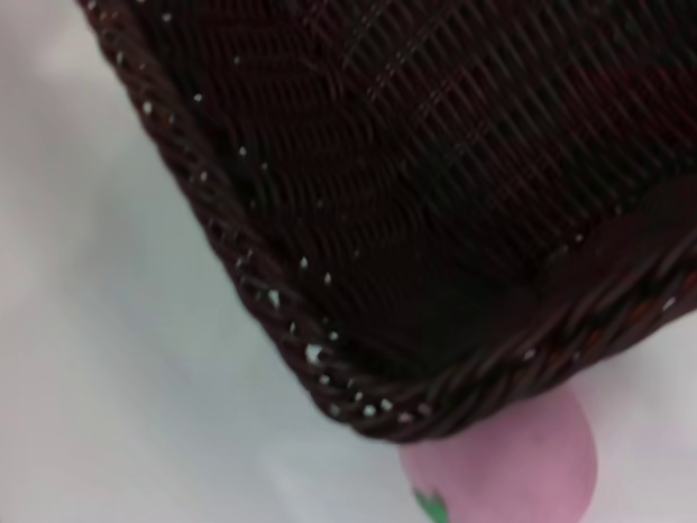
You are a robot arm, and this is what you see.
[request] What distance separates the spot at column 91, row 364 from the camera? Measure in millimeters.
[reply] 329
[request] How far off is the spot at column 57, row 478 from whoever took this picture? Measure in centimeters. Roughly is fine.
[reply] 34
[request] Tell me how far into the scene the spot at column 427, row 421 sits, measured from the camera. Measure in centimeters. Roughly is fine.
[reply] 17
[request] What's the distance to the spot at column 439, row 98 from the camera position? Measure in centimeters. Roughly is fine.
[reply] 26
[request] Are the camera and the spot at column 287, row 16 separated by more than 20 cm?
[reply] yes
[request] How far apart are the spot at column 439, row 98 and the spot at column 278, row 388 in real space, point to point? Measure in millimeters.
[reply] 144
